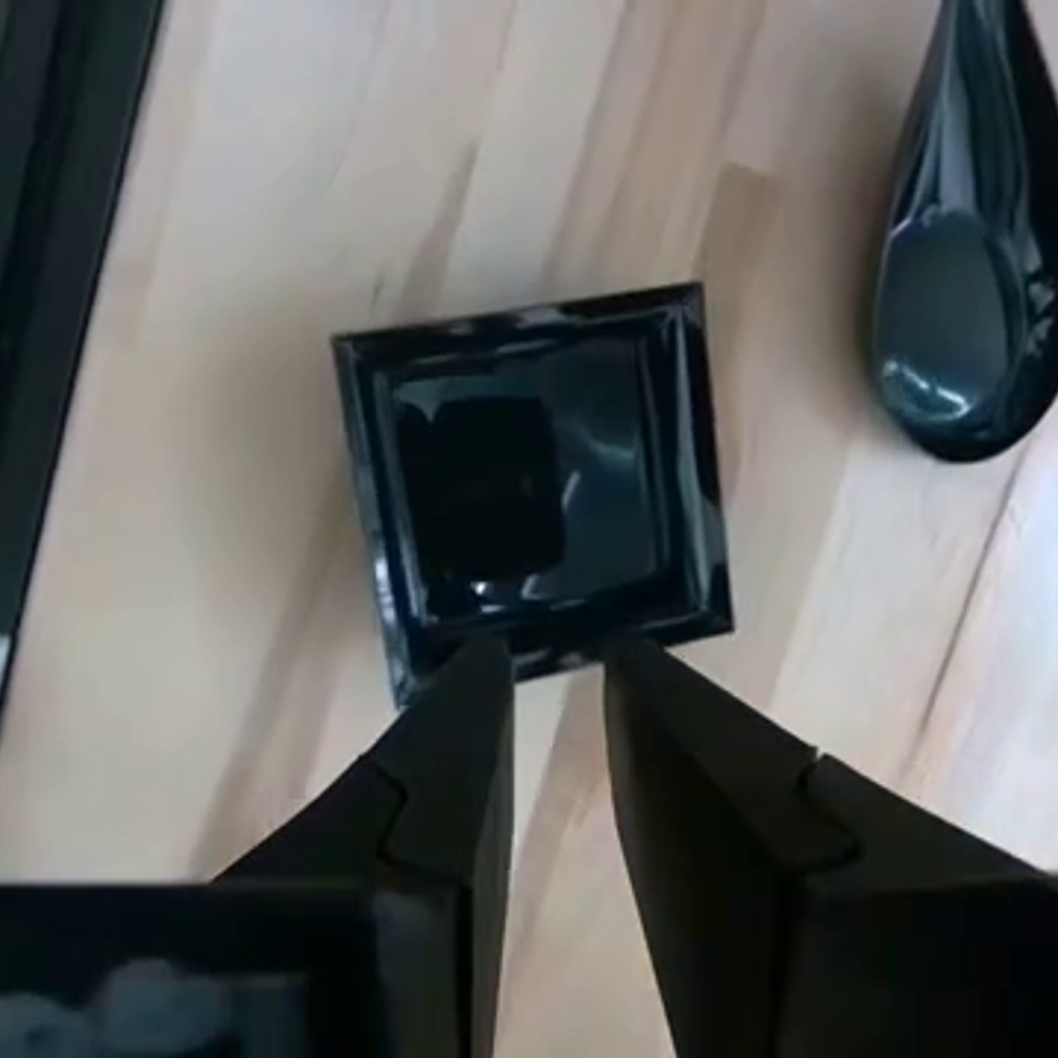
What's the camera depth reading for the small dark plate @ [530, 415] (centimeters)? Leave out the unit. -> 15.8
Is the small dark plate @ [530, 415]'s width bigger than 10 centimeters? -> no
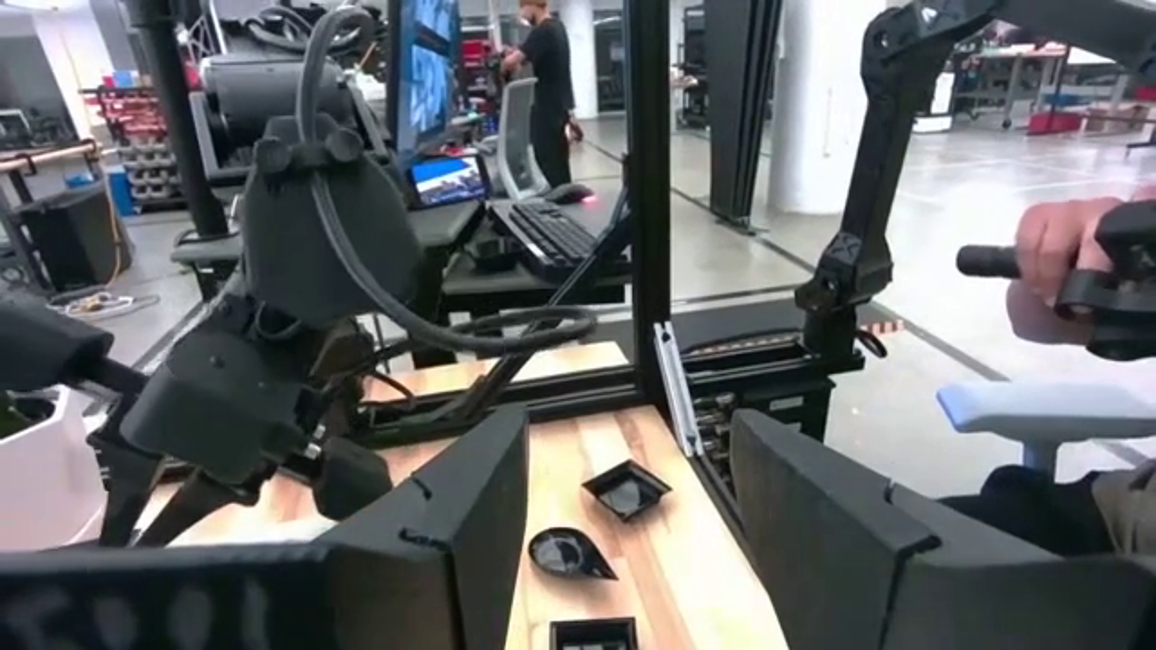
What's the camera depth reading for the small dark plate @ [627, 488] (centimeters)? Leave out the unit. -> 56.3
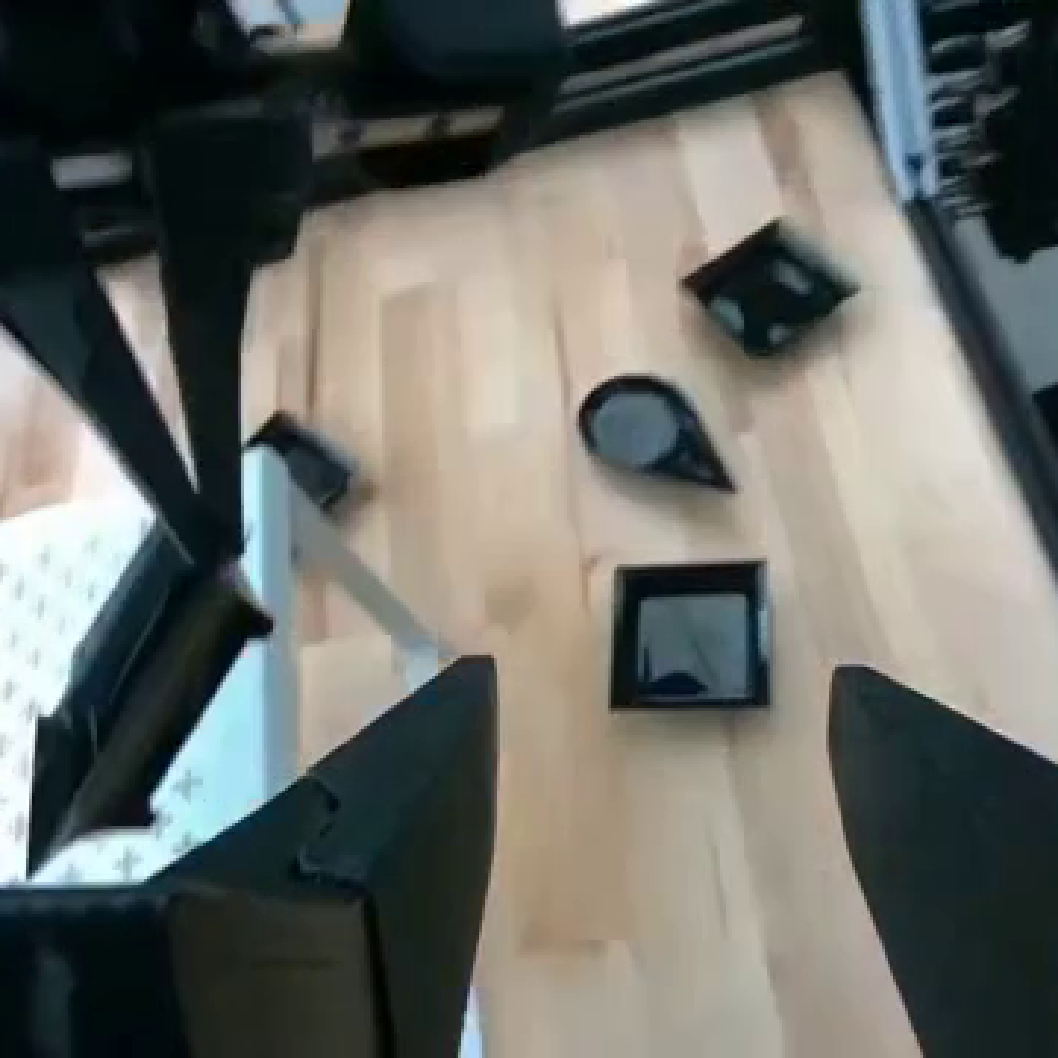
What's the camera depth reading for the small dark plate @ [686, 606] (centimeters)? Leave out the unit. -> 39.8
